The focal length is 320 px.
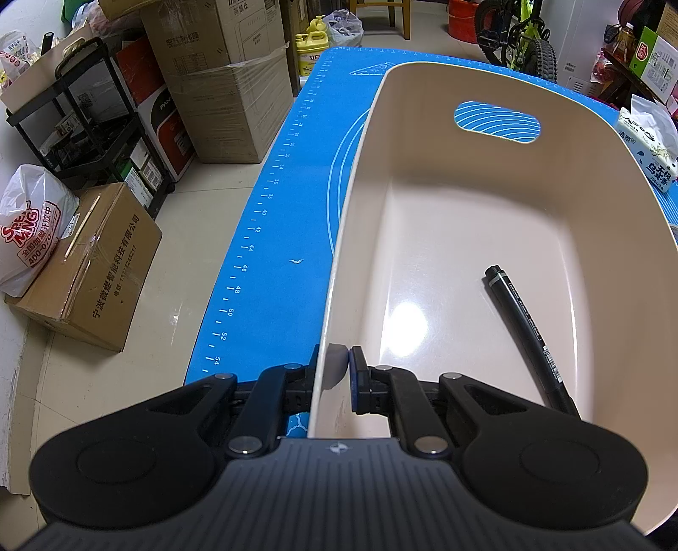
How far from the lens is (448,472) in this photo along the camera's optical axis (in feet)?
0.165

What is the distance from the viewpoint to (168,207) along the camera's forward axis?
2.996 feet

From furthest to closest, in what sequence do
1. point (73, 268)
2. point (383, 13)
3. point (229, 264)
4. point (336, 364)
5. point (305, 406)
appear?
point (383, 13) → point (73, 268) → point (229, 264) → point (336, 364) → point (305, 406)

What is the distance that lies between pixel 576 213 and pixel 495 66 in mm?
385

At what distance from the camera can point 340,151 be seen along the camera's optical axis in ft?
1.029

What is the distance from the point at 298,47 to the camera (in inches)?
41.89

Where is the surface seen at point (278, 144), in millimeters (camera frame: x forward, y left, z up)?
(325, 69, 148)

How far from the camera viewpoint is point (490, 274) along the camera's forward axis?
226 mm

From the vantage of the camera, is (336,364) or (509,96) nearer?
(336,364)

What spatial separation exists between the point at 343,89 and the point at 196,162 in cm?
83.7

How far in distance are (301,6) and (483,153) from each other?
143.6cm

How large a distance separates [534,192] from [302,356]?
0.261 m

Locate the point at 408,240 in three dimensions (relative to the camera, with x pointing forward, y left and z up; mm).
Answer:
(254, -56, 30)

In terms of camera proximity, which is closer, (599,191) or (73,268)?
(599,191)

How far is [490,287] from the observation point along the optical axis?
8.99 inches

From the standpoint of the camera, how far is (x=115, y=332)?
65.0cm

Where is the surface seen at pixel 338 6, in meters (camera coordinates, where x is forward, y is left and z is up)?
(1.401, 0.010, 1.648)

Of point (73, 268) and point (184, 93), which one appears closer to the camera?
point (73, 268)

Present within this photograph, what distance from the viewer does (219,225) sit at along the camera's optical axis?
0.857 metres

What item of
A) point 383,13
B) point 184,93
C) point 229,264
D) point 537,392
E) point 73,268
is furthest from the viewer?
point 383,13

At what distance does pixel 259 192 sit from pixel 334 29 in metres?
1.526

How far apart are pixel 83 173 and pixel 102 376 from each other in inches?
22.24

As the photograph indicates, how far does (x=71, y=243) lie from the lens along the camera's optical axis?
583 mm
